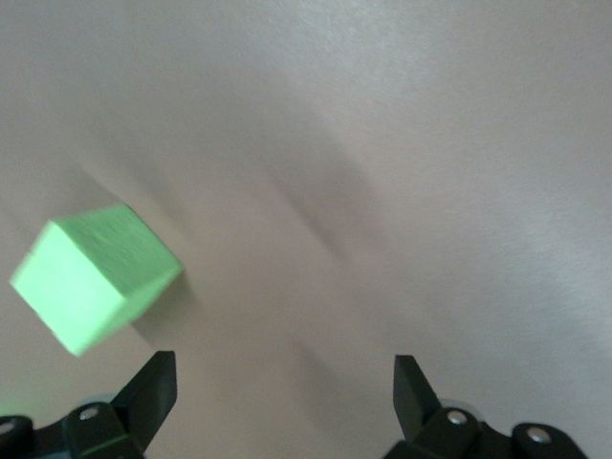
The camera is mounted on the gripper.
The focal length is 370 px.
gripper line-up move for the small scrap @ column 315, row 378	No small scrap visible
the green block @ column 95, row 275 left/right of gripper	Left
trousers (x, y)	Not visible
